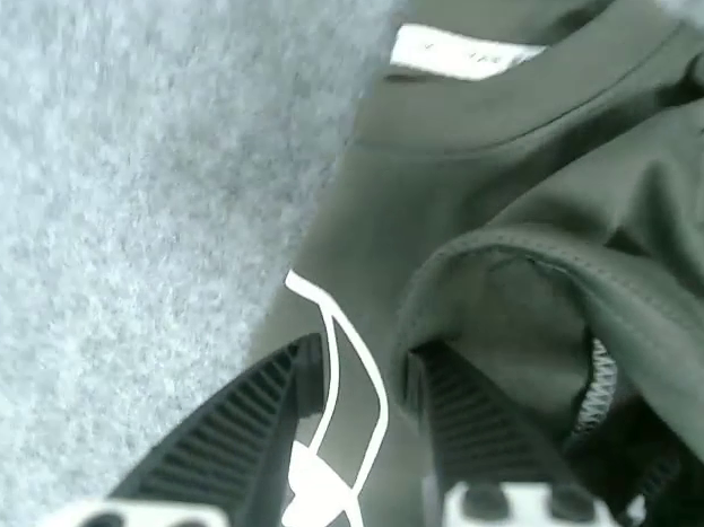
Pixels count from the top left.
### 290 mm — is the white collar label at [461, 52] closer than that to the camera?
yep

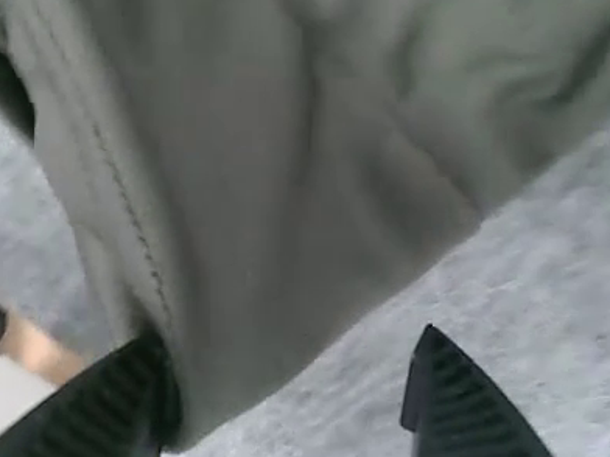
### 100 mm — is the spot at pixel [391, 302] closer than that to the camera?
nope

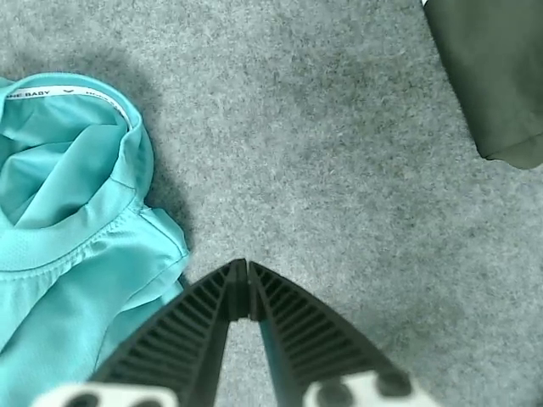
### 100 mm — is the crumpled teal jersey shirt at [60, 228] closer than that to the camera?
nope

